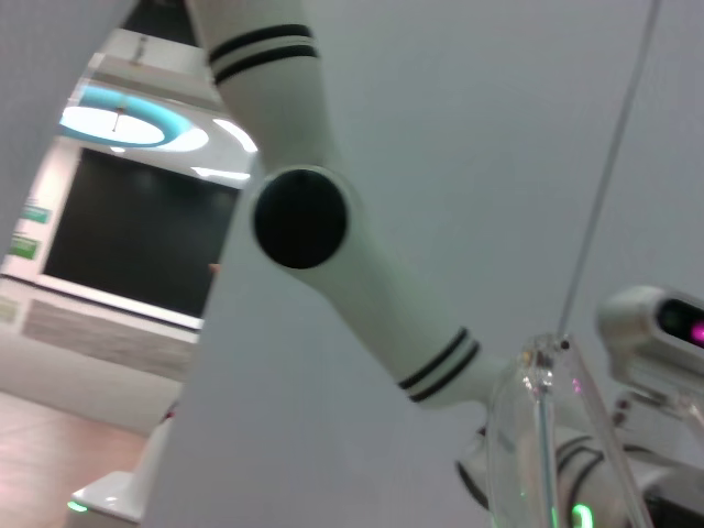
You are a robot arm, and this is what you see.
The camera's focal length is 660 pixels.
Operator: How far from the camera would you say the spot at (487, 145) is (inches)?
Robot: 29.1 in
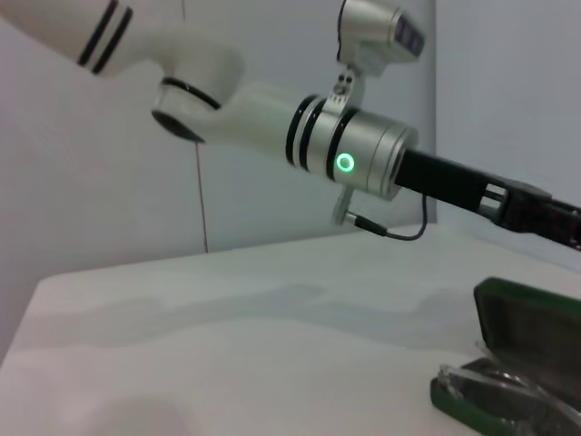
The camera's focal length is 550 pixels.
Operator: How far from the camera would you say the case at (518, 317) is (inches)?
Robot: 14.5 in
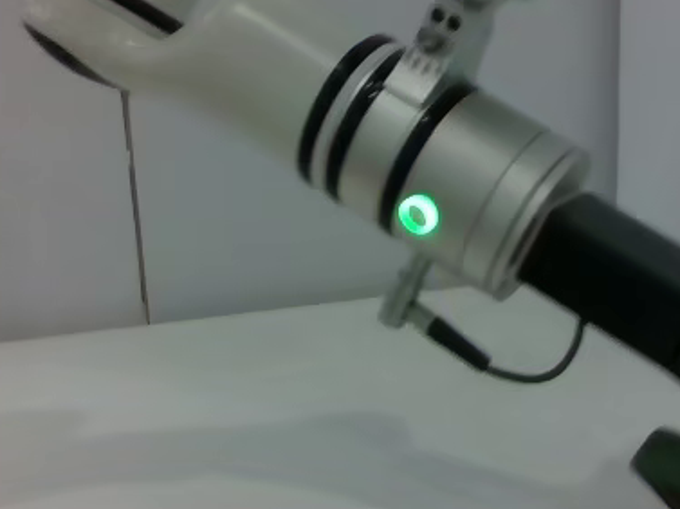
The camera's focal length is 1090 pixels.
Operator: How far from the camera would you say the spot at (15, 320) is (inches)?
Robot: 31.0 in
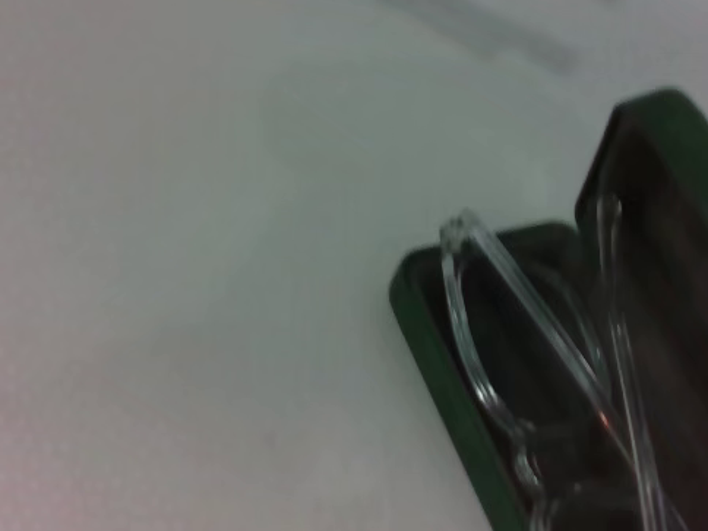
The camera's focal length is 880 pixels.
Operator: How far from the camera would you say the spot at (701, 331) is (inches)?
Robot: 9.0 in
